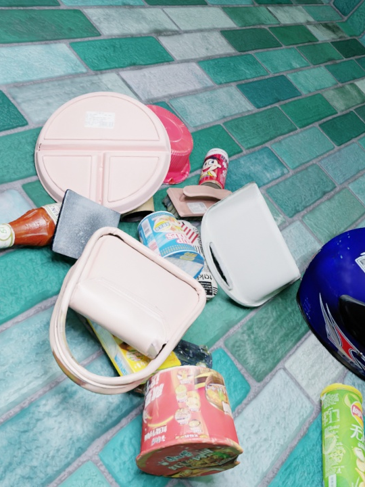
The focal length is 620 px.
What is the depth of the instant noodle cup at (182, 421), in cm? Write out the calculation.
Opposite edges: (188, 365), (188, 477)
Real span across the view ≈ 14.7 cm
Span in pixels = 477 − 365 = 112 px
Depth = focal length × real span ÷ span in pixels = 620 × 14.7 ÷ 112 = 81.4 cm
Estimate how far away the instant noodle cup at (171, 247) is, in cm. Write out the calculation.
Opposite edges: (139, 223), (204, 265)
Real span across the view ≈ 13.2 cm
Span in pixels = √((204 − 139)² + (265 − 223)²) = 77 px
Depth = focal length × real span ÷ span in pixels = 620 × 13.2 ÷ 77 = 106.3 cm
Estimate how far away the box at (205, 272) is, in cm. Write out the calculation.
Opposite edges: (184, 219), (212, 298)
Real span across the view ≈ 14.9 cm
Span in pixels = √((212 − 184)² + (298 − 219)²) = 84 px
Depth = focal length × real span ÷ span in pixels = 620 × 14.9 ÷ 84 = 110.0 cm
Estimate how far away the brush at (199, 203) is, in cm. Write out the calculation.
Opposite edges: (168, 196), (231, 193)
Real span across the view ≈ 12.3 cm
Span in pixels = √((231 − 168)² + (196 − 193)²) = 63 px
Depth = focal length × real span ÷ span in pixels = 620 × 12.3 ÷ 63 = 121.0 cm
